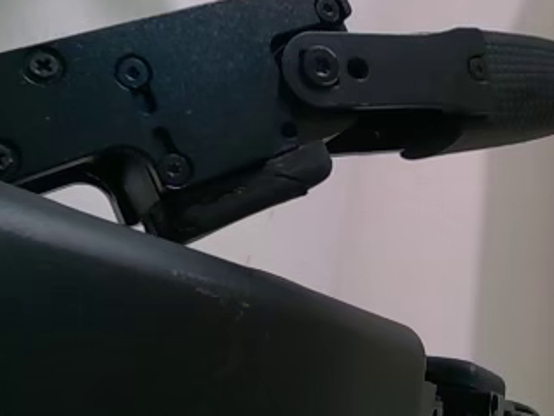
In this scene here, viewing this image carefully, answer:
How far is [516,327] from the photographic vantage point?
86.5 centimetres

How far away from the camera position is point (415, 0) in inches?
43.40

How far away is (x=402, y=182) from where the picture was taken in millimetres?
1004

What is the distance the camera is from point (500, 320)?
877 mm

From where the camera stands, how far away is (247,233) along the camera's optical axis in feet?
1.682

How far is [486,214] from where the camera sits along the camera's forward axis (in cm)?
93.7

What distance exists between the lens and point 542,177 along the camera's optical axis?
3.019 ft

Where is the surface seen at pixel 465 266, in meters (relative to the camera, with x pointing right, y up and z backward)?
(0.258, -0.080, -0.923)

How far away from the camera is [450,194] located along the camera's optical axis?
38.11 inches

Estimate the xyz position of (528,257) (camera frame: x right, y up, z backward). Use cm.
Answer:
(33.6, -6.7, -89.1)

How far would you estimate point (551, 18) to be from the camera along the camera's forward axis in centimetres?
99.4
